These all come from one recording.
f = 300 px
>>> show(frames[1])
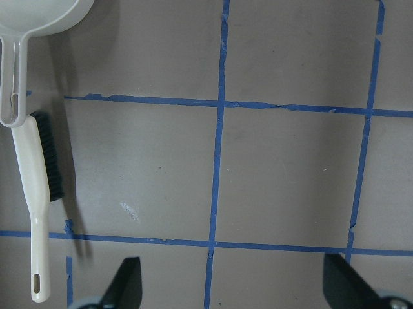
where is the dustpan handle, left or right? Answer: Left
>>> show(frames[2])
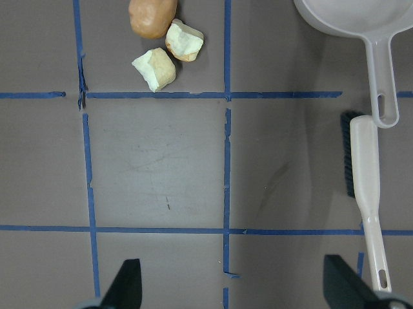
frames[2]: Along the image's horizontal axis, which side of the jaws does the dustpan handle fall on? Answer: Right
